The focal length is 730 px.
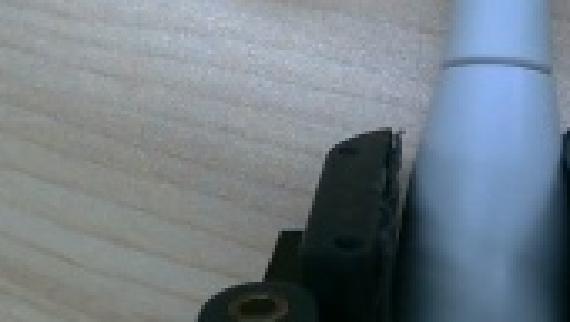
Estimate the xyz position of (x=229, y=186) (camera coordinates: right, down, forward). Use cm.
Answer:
(-0.8, 0.4, 12.1)

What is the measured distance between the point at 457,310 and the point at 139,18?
76 mm

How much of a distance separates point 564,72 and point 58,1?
86 mm

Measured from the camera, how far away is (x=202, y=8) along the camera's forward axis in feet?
0.411

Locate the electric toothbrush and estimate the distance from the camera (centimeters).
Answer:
[497,78], 8.5 centimeters

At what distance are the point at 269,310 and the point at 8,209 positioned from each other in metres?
0.074

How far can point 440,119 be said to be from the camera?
0.287 feet

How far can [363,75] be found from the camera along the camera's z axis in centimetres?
11.7

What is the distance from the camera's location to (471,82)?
8.6cm

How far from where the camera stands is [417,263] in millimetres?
85

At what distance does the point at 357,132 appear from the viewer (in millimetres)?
116

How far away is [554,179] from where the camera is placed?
84 millimetres

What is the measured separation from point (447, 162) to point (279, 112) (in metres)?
0.041

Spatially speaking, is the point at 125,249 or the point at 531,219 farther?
the point at 125,249

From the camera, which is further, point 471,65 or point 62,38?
point 62,38

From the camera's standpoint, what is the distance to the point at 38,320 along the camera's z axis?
0.127 metres

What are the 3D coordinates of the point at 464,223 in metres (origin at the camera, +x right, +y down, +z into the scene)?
(0.021, 0.007, 0.082)
